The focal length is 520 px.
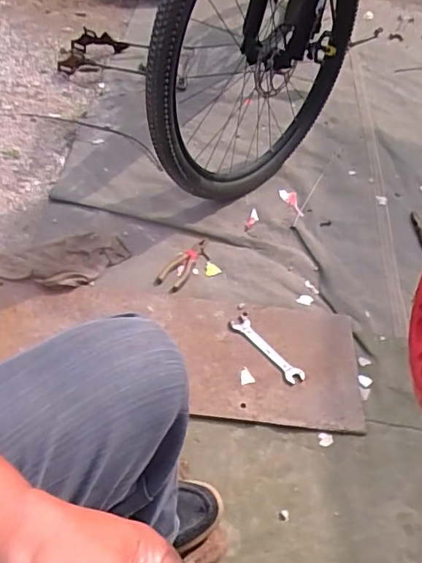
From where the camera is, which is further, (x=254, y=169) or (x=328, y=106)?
(x=328, y=106)

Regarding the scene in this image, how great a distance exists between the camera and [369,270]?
3.792 ft

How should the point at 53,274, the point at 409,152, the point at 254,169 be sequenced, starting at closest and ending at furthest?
the point at 53,274 < the point at 254,169 < the point at 409,152

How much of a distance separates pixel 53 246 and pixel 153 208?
0.254 meters

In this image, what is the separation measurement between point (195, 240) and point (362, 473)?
22.86 inches

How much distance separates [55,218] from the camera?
120.3 centimetres

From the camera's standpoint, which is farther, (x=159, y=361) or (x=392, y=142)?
(x=392, y=142)

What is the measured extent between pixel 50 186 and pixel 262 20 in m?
0.627

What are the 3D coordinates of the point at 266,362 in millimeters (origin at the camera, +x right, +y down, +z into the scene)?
(105, 152, 991)

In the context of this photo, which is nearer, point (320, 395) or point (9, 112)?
point (320, 395)

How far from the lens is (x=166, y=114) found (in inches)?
38.03

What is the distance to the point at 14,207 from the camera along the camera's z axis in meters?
1.240

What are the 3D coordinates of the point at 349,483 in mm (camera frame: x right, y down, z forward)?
(228, 333, 872)

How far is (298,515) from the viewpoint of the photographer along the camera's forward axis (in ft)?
2.726

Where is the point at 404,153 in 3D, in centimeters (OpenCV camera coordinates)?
(51.9, -34.1, 143.9)

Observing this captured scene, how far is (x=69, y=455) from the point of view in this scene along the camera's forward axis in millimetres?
381

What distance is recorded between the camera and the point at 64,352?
1.340 ft

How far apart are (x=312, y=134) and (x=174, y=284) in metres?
0.620

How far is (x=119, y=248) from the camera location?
3.799 ft

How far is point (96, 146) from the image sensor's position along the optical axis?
1401 mm

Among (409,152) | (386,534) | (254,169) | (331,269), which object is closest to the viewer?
(386,534)

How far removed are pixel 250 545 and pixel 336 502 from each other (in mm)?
159

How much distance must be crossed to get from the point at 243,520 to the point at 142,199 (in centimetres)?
75.2
